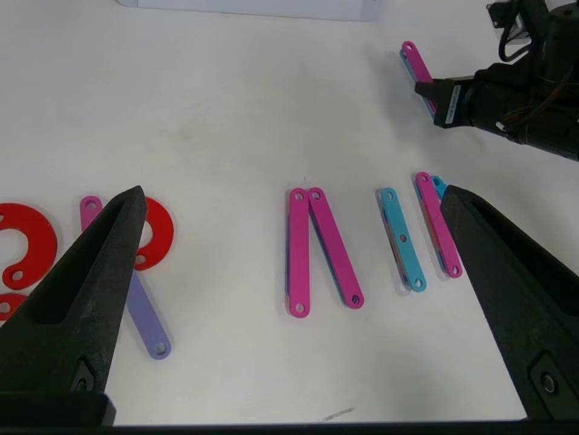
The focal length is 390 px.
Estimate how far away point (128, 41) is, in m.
0.409
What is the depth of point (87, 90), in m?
0.376
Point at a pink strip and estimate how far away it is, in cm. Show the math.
Location: (336, 252)
Edge pixels: (311, 188), (357, 308)
Size in the image = √((357 - 311)² + (308 - 188)²) = 129 px
Actual size ≈ 13.0 cm
Depth = focal length × actual size / size in the image = 390 × 13.0 / 129 = 39.3 cm
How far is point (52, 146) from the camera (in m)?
0.347
